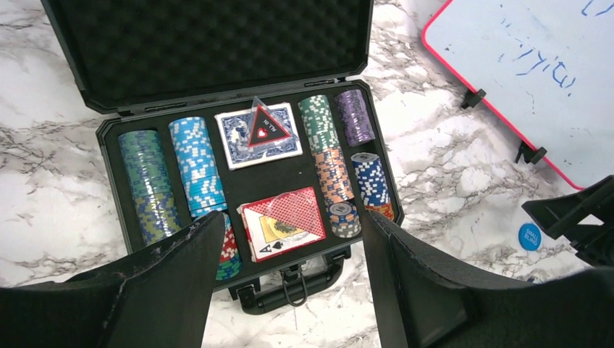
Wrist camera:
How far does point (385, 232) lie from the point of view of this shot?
11.1 cm

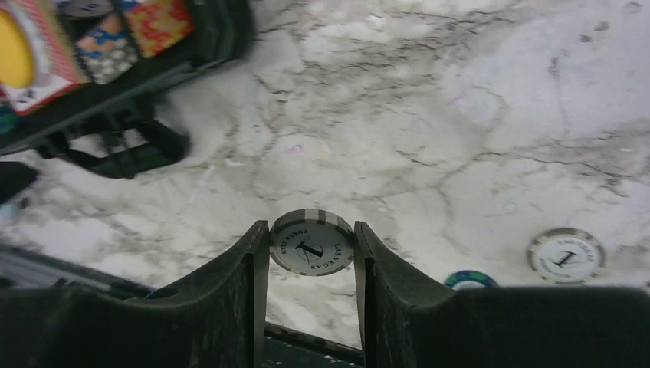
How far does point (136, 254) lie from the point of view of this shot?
39.4 cm

